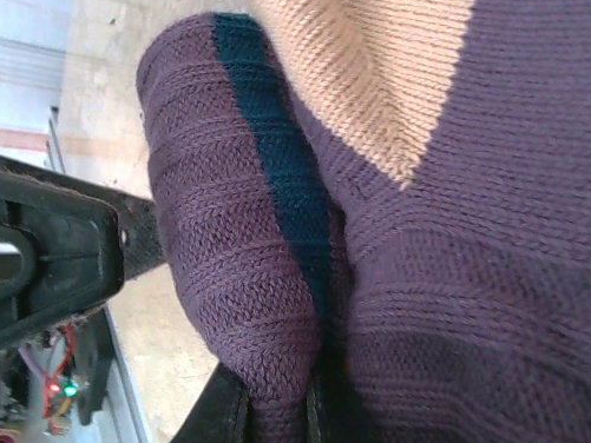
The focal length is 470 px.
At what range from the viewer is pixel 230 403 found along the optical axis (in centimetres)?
6.8

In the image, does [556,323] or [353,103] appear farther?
[353,103]

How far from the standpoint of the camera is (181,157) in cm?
8.4

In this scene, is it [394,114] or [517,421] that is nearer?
[517,421]

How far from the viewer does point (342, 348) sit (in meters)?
0.082

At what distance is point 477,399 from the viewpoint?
6.5 centimetres

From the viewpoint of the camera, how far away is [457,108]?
0.255ft

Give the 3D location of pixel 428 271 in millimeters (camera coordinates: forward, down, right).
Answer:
(73, 8, 21)

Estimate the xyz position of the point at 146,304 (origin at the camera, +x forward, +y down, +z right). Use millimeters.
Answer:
(221, 40, -72)

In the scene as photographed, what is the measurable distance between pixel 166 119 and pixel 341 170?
35mm

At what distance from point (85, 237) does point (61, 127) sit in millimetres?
459

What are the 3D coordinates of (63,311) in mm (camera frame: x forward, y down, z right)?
(88, 17, -45)

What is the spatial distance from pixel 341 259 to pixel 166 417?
0.480 feet

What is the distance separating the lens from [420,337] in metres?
0.071

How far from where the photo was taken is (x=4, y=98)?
52.9 centimetres

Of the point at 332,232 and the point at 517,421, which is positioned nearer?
the point at 517,421

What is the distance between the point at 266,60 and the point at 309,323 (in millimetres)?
52

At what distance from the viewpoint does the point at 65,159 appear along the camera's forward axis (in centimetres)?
44.9

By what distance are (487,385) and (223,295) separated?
0.134 feet

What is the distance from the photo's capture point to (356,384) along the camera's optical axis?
0.074 metres

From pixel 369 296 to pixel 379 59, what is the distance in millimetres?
43
